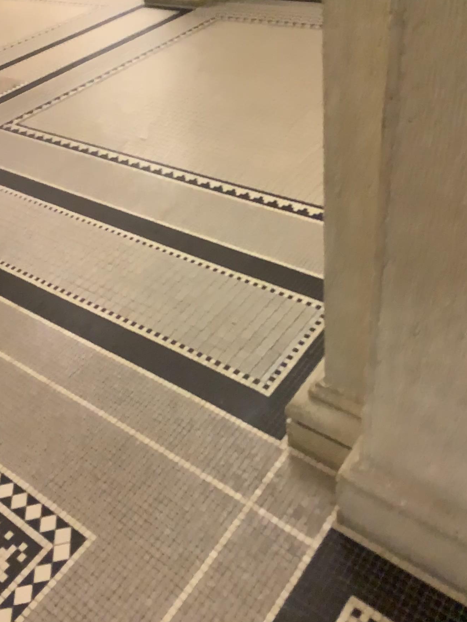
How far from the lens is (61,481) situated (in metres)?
1.63

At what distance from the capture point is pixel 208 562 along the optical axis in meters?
1.41

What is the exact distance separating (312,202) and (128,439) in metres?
1.41

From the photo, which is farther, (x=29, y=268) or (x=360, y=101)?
(x=29, y=268)

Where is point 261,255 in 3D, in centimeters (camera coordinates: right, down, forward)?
(12, -23, 231)

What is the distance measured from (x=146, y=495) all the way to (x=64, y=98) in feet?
10.7

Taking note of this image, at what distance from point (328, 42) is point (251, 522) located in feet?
3.77

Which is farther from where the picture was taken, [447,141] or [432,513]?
[432,513]

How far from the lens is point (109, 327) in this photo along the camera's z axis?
6.90ft

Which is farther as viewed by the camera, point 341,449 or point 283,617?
point 341,449

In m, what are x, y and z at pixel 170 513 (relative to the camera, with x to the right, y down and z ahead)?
(-0.17, 0.55, 1.51)

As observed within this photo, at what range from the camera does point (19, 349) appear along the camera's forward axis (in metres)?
2.07

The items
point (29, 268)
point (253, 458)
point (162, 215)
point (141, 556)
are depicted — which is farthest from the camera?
point (162, 215)

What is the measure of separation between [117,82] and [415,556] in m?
3.79

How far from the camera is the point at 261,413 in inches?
68.1

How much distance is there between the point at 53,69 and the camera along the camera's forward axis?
4.47 m

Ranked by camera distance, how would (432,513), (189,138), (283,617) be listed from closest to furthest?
1. (432,513)
2. (283,617)
3. (189,138)

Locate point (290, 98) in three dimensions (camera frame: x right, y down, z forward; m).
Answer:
(0.36, -1.33, 3.49)

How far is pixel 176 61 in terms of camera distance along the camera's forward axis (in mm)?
4298

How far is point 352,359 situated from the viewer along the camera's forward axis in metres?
1.35

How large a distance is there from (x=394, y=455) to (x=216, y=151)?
2.25 m

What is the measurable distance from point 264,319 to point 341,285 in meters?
0.81

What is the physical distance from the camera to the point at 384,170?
77cm
